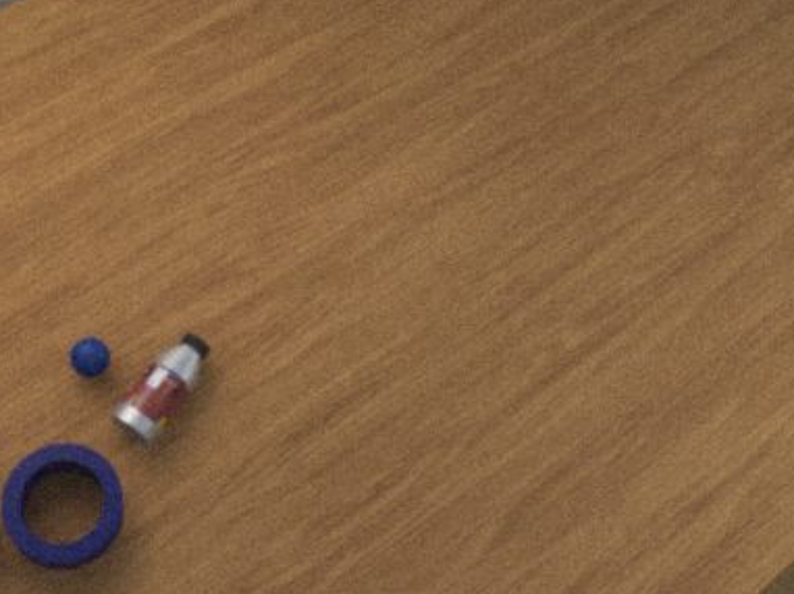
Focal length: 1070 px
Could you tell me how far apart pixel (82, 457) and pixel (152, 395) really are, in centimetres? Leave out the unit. 8.8
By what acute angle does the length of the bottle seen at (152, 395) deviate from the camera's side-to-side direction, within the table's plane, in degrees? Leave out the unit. 58
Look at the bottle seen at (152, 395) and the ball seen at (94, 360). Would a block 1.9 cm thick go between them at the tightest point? yes
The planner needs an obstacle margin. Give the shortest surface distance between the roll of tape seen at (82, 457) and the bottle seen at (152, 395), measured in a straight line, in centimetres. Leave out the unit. 3.8
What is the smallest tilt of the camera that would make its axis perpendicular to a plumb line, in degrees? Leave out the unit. 64
